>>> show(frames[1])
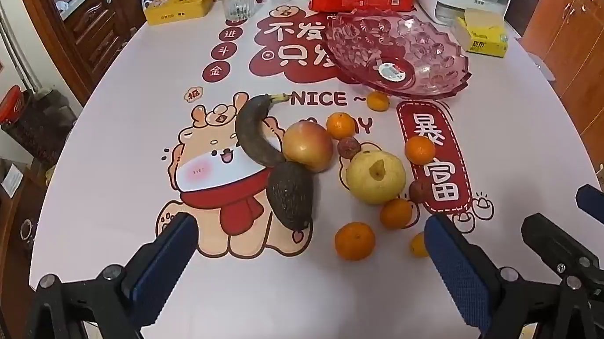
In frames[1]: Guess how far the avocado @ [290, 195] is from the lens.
About 29.0 cm.
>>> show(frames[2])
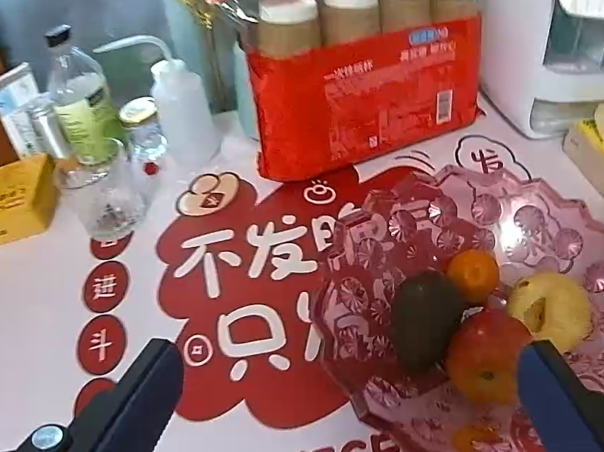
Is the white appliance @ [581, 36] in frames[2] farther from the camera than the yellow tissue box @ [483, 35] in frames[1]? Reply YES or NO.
NO.
